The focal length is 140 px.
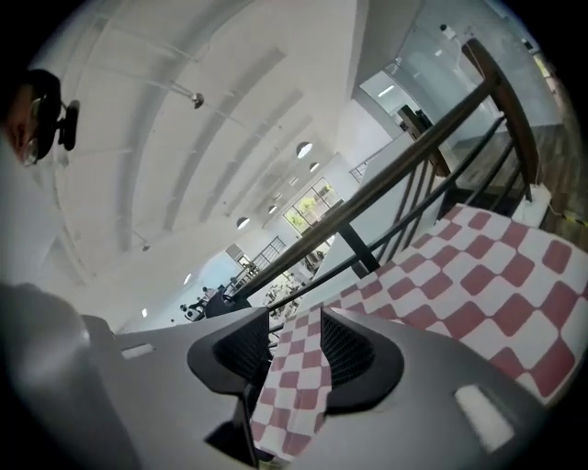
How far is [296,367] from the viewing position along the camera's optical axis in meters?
0.385

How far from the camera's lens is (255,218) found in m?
5.953

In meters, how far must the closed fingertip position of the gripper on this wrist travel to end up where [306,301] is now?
2.501

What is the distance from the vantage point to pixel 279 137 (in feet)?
12.121

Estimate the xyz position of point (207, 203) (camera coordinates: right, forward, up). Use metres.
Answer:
(-2.816, 3.991, 1.140)

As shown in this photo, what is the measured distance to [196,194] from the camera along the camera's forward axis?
3.326 meters

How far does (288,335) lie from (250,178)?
16.415 ft

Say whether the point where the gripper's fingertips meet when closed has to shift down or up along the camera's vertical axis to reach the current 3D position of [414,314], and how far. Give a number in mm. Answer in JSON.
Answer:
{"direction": "down", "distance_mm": 143}

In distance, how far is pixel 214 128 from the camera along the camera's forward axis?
86.95 inches

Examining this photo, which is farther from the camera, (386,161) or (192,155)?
(192,155)

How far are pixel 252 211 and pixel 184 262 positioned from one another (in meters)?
3.286

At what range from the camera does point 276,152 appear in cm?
427.8

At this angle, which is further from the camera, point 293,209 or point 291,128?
point 293,209

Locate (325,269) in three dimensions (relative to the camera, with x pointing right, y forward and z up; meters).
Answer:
(0.504, 2.176, -0.499)

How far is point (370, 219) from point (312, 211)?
3837mm

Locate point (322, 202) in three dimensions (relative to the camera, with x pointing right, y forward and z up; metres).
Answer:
(1.099, 5.355, 1.436)

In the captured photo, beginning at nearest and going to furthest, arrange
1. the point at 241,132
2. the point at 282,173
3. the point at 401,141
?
the point at 401,141, the point at 241,132, the point at 282,173

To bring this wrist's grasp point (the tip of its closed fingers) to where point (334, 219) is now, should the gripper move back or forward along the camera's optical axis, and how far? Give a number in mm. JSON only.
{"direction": "forward", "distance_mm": 445}

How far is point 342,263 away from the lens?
65.0cm

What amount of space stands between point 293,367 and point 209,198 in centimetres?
475.8

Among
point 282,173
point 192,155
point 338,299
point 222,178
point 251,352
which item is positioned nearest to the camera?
point 251,352

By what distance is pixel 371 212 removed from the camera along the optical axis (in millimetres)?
1775

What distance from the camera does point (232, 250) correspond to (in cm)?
539.7

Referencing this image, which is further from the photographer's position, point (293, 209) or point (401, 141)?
point (293, 209)

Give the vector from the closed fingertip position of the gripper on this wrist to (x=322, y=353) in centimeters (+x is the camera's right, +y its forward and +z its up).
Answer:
(9.8, 26.9, -32.7)

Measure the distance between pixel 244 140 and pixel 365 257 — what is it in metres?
4.026

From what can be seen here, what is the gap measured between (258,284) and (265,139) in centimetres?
419.9
